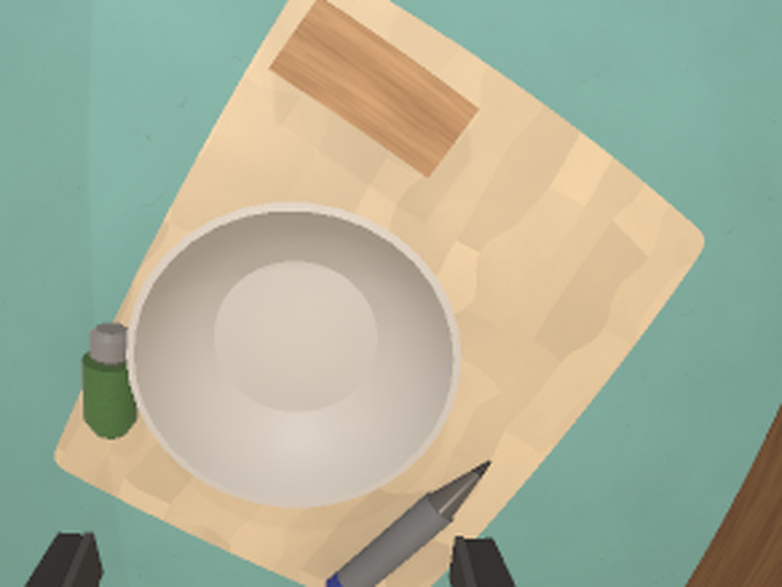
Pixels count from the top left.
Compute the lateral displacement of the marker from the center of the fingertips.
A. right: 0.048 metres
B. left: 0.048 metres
A
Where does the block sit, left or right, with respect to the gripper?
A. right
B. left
A
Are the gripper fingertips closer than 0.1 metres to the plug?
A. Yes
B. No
B
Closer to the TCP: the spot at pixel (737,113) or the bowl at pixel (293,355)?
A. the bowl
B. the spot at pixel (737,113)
A
